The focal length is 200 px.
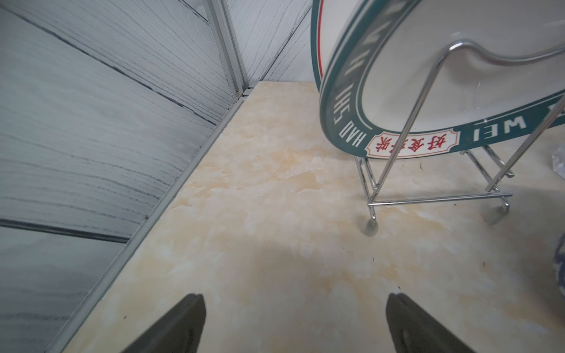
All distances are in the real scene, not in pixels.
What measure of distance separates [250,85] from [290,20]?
133 mm

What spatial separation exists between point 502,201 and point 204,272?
10.88 inches

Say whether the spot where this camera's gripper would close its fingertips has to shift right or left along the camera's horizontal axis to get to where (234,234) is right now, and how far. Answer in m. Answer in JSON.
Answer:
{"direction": "left", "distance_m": 0.056}

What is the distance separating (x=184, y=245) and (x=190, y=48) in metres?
0.275

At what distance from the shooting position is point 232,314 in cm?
15.7

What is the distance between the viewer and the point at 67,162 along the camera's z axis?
7.45 inches

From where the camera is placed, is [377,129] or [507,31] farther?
[377,129]

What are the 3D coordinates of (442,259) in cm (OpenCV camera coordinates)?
(12.7, 5.7, 16.5)

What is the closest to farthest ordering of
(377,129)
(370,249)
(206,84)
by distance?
(377,129) < (370,249) < (206,84)

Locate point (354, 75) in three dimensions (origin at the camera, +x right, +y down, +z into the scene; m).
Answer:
(0.029, -0.047, 0.089)

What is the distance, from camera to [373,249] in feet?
0.576

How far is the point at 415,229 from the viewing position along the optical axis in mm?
182

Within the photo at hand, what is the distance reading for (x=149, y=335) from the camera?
0.065 m

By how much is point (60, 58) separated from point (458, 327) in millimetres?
381

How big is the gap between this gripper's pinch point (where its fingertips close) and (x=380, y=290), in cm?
9.8

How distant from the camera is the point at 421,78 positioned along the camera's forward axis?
10.5cm

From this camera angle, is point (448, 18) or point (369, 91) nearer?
point (448, 18)

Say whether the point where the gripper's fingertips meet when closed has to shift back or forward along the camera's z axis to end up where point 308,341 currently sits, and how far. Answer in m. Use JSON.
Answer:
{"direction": "forward", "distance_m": 0.047}

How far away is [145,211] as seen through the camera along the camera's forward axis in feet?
0.869

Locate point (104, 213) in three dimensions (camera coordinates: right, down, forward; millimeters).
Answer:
(-209, 28, 223)

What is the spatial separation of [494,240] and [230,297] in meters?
0.231

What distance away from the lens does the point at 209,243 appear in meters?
0.195

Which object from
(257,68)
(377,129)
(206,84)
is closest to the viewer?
(377,129)

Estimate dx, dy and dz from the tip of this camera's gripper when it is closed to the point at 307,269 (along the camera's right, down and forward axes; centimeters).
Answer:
(1.5, 1.7, 7.6)

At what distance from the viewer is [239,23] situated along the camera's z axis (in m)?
0.343

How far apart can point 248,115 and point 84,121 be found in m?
0.191

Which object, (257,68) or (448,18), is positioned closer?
(448,18)
